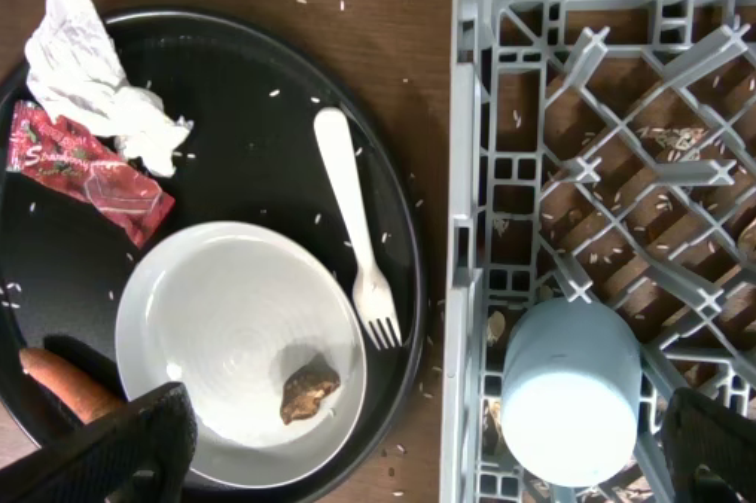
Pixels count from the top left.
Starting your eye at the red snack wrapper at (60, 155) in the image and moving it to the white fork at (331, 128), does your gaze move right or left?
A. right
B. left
A.

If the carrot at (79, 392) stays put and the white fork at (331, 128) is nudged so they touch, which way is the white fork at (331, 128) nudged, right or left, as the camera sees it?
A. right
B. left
B.

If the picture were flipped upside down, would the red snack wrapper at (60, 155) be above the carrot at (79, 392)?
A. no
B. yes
A.

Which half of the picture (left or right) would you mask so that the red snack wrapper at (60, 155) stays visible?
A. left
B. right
B.

